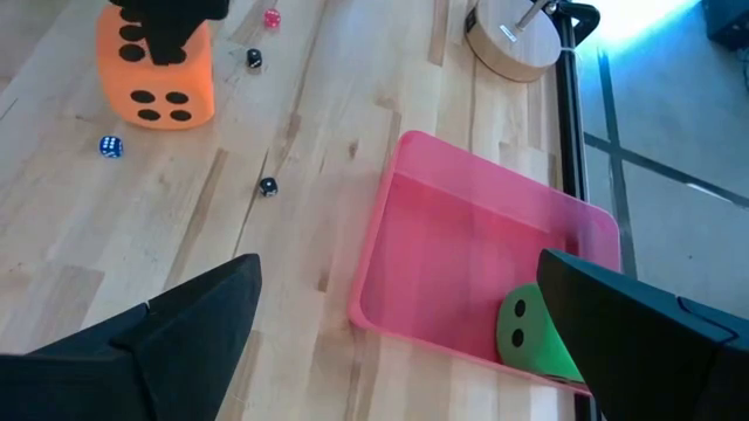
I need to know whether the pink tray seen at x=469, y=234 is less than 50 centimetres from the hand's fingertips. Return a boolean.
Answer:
true
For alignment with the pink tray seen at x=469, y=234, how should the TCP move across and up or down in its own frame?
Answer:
9.4 centimetres to the right, 11.9 centimetres down
